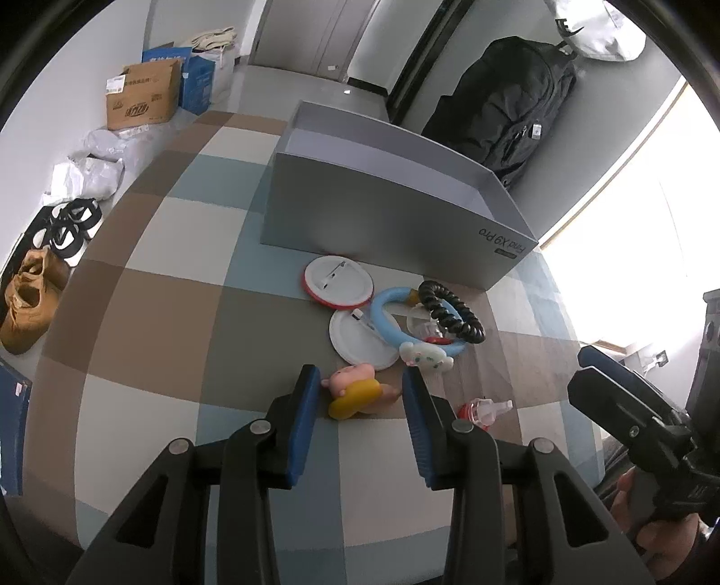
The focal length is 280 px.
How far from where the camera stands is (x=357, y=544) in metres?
0.091

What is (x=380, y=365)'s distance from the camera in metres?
0.143

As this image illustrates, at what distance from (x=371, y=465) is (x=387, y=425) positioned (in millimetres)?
22

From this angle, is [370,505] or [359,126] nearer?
[370,505]

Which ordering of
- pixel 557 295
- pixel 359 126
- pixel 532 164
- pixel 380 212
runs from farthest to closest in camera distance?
1. pixel 532 164
2. pixel 557 295
3. pixel 359 126
4. pixel 380 212

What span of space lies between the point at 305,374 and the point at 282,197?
89 millimetres

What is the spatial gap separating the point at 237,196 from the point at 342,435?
16.6cm

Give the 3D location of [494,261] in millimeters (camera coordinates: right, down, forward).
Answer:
(99, -33, 184)

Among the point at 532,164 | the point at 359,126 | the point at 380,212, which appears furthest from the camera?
the point at 532,164

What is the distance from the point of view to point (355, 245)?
0.167 metres

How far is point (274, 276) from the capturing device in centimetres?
15.0

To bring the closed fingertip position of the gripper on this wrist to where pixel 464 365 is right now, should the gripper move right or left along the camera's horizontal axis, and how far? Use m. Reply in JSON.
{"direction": "right", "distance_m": 0.068}

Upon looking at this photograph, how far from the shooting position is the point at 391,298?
163 mm

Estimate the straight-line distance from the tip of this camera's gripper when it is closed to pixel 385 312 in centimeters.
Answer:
4.8

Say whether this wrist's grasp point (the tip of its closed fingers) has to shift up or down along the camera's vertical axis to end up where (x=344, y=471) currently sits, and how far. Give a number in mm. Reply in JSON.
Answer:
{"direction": "down", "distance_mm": 39}

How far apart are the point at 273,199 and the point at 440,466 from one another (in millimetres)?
138

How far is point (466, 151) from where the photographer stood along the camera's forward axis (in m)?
0.444

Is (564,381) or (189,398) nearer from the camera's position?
(189,398)

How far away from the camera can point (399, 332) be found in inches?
5.49

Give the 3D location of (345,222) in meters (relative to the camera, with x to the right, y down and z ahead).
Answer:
(-0.008, -0.048, 0.150)

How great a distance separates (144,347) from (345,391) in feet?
0.322

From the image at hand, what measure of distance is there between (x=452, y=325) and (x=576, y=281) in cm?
50.9

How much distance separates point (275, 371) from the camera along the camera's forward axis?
0.405 feet

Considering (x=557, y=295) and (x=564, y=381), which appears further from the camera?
(x=557, y=295)

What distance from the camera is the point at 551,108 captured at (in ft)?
1.035

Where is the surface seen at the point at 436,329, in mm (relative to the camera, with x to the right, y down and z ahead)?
(42, 12, 148)

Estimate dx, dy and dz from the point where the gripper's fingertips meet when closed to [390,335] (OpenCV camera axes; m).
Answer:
(0.016, -0.020, 0.009)
